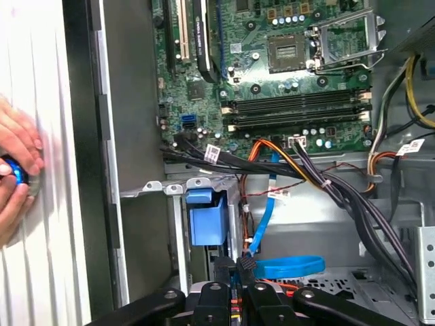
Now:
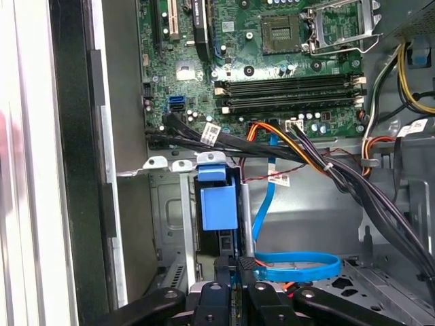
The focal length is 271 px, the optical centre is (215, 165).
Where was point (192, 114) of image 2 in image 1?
[202, 131]
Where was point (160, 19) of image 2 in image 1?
[174, 45]
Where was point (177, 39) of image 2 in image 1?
[189, 62]
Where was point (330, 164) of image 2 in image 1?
[328, 181]
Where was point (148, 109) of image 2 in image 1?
[163, 127]
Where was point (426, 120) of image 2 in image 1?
[423, 141]
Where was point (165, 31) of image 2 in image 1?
[178, 56]
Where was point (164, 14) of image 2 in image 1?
[176, 41]
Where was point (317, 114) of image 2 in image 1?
[321, 130]
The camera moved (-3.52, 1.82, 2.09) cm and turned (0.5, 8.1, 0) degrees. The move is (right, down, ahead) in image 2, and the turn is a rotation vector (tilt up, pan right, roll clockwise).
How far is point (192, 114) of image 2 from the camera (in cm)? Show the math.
Match in image 1: (202, 131)
Lens distortion: small
With the camera's turn undone = (202, 131) rotated by (-0.5, -8.1, 0) degrees = (163, 133)
Parallax in x = 163 − 192 = -29 px
Pixels from centre = 163 − 215 = -52 px
Depth = (focal length × move right − pixels from centre × move ahead) ÷ parallax = (271 × (-3.52) − (-52) × 2.09) ÷ (-29) = (-953.92 − (-108.68)) ÷ (-29) = -845.24 ÷ (-29) = 29.1 cm
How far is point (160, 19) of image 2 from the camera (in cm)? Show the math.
Match in image 1: (174, 45)
Lens distortion: small
With the camera's turn undone = (174, 45) rotated by (-0.5, -8.1, 0) degrees = (134, 44)
Parallax in x = 134 − 160 = -26 px
Pixels from centre = 134 − 215 = -81 px
Depth = (focal length × move right − pixels from centre × move ahead) ÷ parallax = (271 × (-3.52) − (-81) × 2.09) ÷ (-26) = (-953.92 − (-169.29)) ÷ (-26) = -784.63 ÷ (-26) = 30.2 cm
